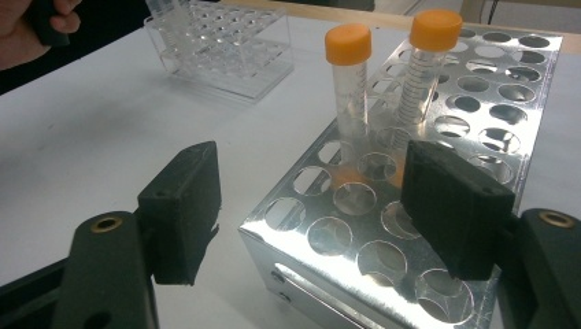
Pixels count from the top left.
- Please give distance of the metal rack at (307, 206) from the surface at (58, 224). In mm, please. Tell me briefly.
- Straight-line distance, the metal rack at (307, 206) to the surface at (58, 224): 231 millimeters.
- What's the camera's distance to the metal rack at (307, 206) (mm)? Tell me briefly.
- The distance from the camera to the metal rack at (307, 206) is 141 millimeters.
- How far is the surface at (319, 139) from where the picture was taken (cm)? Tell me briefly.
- Along the camera's viewing axis, the surface at (319, 139) is 17.1 centimeters out.
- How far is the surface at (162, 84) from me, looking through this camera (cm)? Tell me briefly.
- From the viewpoint of this photo, the surface at (162, 84) is 38.9 centimeters away.
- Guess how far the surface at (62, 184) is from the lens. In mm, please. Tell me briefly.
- The estimated depth of the surface at (62, 184) from the camera is 280 millimeters.
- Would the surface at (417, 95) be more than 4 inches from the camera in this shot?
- Yes.
